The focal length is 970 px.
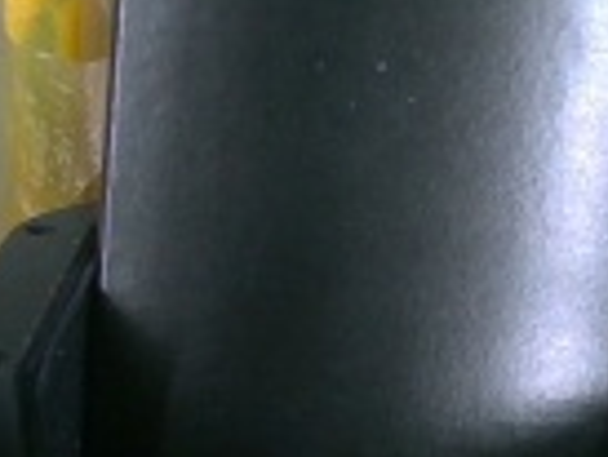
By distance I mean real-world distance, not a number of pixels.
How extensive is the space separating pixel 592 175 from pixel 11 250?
0.185 ft

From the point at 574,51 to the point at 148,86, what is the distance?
0.041 metres

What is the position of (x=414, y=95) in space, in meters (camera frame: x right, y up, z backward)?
(0.010, 0.012, -0.092)

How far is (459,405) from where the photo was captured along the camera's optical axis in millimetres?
87

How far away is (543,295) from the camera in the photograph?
0.292 feet

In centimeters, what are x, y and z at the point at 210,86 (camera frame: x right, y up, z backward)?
(-0.9, 1.3, -9.3)

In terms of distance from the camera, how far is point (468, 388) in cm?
8.8

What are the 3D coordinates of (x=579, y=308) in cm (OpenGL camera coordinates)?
(2.5, -0.7, -8.9)

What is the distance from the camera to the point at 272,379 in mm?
88

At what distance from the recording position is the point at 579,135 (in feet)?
0.299

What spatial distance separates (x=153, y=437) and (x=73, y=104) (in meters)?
0.057

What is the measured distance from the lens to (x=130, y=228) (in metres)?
0.092

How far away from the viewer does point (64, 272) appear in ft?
0.294

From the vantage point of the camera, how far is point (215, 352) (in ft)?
0.292

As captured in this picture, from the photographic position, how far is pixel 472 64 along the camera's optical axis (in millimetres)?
92

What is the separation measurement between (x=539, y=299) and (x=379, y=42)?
2.8 centimetres
